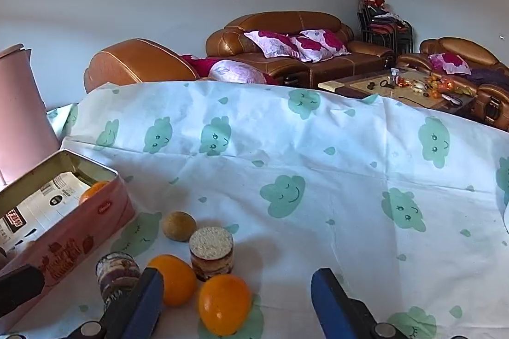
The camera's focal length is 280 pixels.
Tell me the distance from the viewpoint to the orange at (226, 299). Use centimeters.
Maybe 16.9 cm.
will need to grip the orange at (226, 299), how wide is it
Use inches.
Looks like 1.3 in.
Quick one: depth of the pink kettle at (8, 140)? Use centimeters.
It's 33.9 cm away.
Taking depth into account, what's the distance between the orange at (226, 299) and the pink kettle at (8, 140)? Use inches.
It's about 16.9 in.
